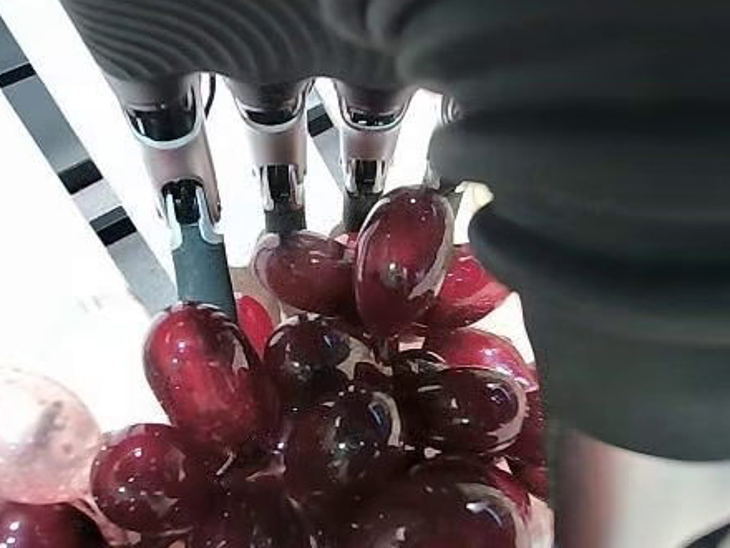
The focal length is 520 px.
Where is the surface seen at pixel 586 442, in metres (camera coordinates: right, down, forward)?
(0.027, 0.021, 0.065)

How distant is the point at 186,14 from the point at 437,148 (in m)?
0.04

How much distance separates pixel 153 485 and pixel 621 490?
0.230ft

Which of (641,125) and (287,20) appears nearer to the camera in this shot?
(641,125)

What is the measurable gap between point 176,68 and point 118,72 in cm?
1.2

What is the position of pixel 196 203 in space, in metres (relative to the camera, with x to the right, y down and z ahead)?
(-0.039, -0.016, 0.120)

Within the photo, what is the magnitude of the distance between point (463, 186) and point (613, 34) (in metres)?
0.08

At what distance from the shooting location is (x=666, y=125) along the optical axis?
0.05 metres

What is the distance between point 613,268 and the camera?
0.05 metres

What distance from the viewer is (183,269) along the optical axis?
11.4 centimetres

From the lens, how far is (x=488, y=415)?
0.318 feet

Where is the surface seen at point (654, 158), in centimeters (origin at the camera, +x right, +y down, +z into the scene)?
(2.4, -0.9, 4.9)

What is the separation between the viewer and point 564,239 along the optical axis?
0.186ft

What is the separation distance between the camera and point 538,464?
102 mm

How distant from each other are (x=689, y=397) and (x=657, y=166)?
24 mm

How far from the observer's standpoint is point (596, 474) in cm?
6.5

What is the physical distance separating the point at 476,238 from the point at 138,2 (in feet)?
0.17

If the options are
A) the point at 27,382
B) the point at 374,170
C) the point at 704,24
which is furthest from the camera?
the point at 374,170

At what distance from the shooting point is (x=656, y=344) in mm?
55

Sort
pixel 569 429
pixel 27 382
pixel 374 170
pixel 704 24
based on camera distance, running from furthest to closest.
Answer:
pixel 374 170 > pixel 27 382 > pixel 569 429 > pixel 704 24

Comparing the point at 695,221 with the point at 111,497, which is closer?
the point at 695,221

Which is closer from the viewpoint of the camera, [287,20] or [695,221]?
[695,221]

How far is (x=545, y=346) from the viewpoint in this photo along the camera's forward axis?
66mm
